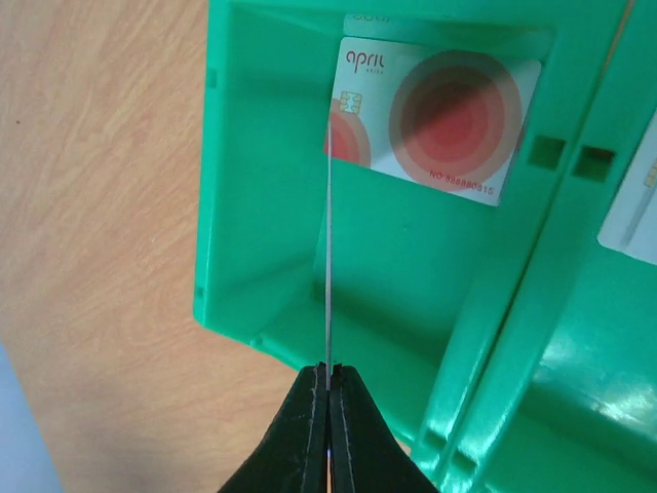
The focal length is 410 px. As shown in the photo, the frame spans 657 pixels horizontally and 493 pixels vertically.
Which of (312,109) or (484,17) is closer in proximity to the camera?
(484,17)

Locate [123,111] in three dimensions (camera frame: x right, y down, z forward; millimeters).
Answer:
(-161, -105, 319)

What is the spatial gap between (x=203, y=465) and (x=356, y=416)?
0.38 metres

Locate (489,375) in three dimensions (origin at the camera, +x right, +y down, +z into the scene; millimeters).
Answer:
(43, 35, 107)

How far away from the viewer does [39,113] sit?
1.338 feet

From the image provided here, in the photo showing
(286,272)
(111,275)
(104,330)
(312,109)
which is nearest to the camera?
(312,109)

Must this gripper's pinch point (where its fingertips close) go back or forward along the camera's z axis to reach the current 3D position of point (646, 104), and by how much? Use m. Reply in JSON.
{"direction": "back", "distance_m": 0.019}

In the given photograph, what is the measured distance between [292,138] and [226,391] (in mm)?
229

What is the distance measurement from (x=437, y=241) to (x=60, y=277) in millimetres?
467

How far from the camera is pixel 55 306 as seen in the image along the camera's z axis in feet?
1.65

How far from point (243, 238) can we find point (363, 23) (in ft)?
0.34

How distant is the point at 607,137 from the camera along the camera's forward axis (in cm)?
8.1

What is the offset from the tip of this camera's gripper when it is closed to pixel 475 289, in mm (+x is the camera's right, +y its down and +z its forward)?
(38, -22, 9)

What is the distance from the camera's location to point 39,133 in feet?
1.37

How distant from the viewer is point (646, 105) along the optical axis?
0.08 meters

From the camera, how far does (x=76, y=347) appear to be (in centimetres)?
49.5

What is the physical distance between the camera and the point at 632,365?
15.5 centimetres

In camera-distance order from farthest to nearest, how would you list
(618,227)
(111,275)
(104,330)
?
1. (104,330)
2. (111,275)
3. (618,227)

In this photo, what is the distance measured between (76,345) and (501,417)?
0.53 m

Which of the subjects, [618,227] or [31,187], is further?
[31,187]

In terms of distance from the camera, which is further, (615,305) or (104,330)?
(104,330)

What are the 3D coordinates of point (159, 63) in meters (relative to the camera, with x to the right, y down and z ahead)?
(-0.116, -0.126, 0.279)

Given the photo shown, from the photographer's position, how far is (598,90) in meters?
0.08

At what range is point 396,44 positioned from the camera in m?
0.17

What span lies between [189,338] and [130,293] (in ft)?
0.29

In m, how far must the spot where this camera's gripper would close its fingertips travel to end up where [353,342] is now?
0.12

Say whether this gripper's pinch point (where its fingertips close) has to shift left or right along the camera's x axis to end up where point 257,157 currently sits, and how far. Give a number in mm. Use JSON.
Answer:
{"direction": "left", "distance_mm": 29}
